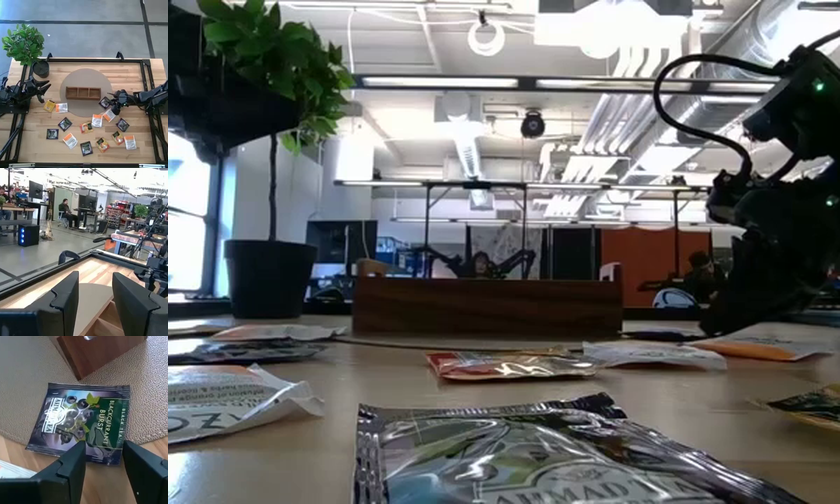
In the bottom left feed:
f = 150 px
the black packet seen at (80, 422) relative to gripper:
Left by 20 mm, up by 13 mm, forward by 14 mm.
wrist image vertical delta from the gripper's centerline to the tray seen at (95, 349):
Up by 67 mm.
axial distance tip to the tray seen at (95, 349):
37 mm.
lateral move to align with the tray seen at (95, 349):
Left by 9 mm.
